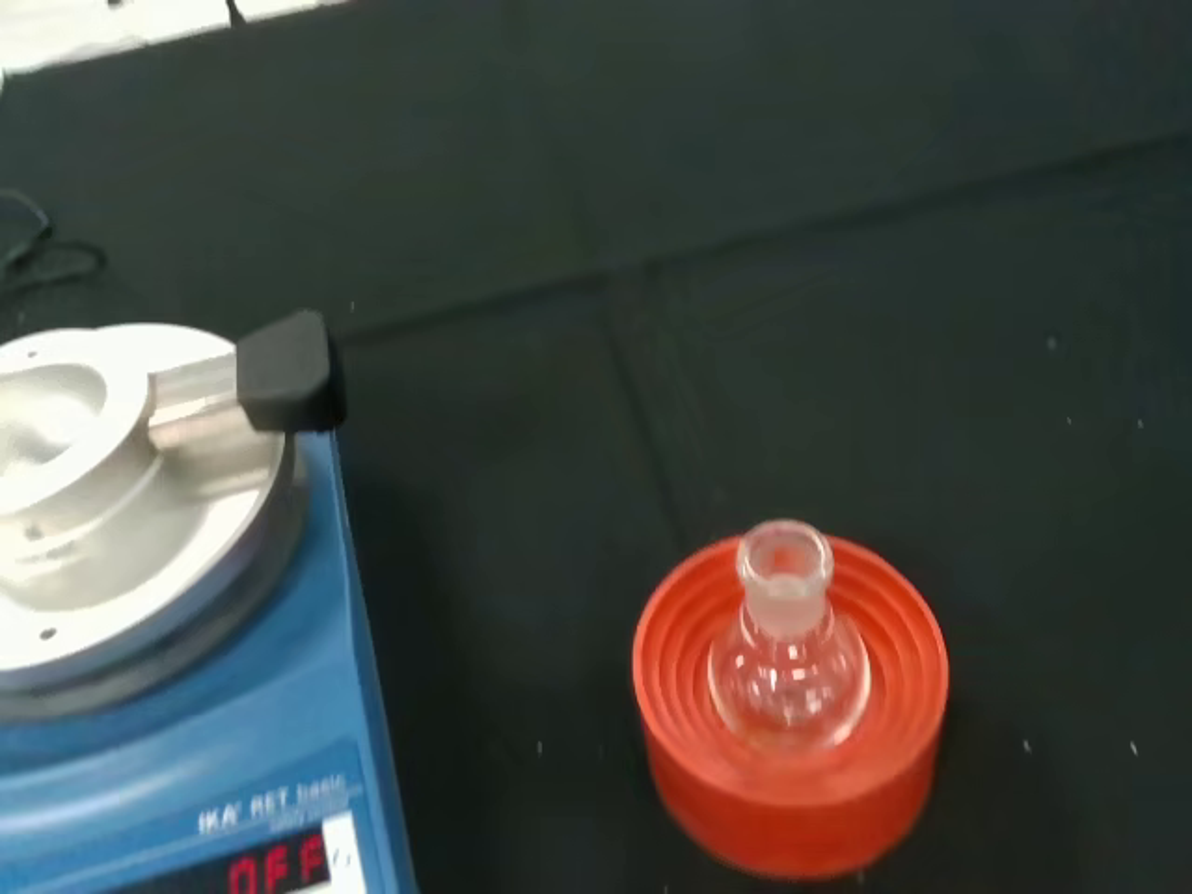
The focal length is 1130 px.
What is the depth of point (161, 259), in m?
0.60
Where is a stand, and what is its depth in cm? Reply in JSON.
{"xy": [798, 792], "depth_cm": 32.1}
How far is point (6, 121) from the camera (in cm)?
71.6
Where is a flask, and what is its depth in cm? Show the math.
Pixel: (790, 650)
Edges: (711, 651), (854, 627)
Size in the image = √((854 - 711)² + (651 - 627)²) = 145 px
Actual size ≈ 4.4 cm
Depth = focal length · actual size / size in the image = 1130 · 4.4 / 145 = 34.3 cm
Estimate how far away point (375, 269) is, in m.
0.58
